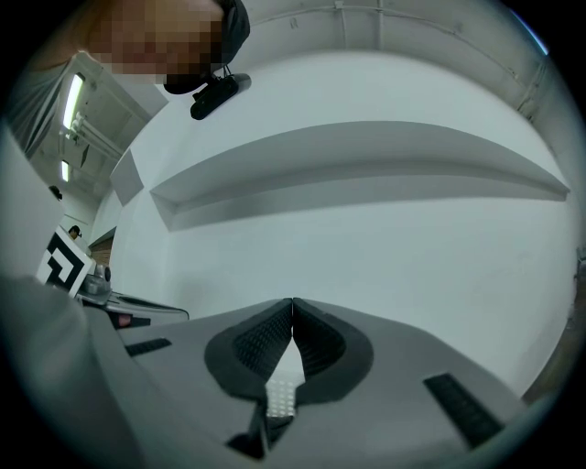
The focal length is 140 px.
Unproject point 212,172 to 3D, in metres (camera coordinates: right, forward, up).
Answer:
(-0.278, 0.412, 0.209)

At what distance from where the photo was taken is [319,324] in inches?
2.92

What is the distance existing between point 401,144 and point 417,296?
0.420 m

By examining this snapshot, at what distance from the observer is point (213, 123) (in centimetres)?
42.9

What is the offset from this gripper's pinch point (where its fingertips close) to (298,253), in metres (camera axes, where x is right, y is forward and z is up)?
(0.018, 0.261, 0.000)

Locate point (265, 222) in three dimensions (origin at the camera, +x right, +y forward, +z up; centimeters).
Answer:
(-8.9, 41.8, 3.5)

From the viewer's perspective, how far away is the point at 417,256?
0.938 feet

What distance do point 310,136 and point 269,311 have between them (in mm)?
382

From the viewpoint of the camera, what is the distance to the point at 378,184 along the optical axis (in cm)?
36.4

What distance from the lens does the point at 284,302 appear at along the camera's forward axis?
0.319ft

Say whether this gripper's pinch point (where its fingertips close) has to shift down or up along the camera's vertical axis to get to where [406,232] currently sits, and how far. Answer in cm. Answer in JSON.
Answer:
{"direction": "up", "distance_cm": 5.7}

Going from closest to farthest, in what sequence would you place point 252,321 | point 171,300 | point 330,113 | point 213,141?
point 252,321 < point 330,113 < point 213,141 < point 171,300

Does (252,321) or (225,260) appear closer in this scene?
(252,321)

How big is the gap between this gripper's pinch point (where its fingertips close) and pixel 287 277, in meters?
0.257

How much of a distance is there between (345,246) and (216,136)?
538mm

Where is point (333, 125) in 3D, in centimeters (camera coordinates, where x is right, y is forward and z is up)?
(9.6, 27.8, 26.1)

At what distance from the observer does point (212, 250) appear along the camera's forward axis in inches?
17.27

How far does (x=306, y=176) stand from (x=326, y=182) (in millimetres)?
71

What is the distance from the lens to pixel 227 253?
0.421 metres

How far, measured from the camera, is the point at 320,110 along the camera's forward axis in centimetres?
29.3

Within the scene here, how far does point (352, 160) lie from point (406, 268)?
13.73 inches

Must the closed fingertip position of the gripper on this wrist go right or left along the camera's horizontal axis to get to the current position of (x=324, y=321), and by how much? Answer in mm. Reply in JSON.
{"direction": "right", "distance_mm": 25}

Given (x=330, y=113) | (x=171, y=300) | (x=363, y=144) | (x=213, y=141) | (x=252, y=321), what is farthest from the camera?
(x=171, y=300)

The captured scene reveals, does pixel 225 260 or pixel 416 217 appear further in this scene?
pixel 225 260

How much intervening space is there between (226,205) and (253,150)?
0.229m

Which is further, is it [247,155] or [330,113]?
[247,155]

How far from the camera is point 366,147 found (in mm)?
331
